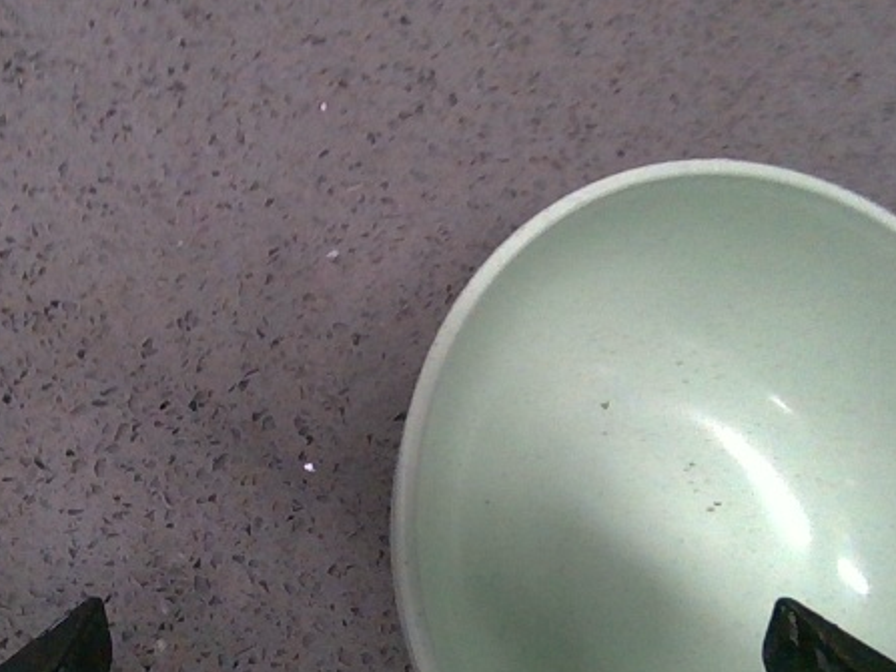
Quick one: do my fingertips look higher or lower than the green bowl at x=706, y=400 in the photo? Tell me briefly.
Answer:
In the photo, the fingertips appear lower than the green bowl at x=706, y=400.
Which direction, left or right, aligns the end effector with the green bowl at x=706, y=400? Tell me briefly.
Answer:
Relative to the end effector, the green bowl at x=706, y=400 falls on the right.
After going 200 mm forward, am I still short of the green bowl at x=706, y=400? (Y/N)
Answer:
N
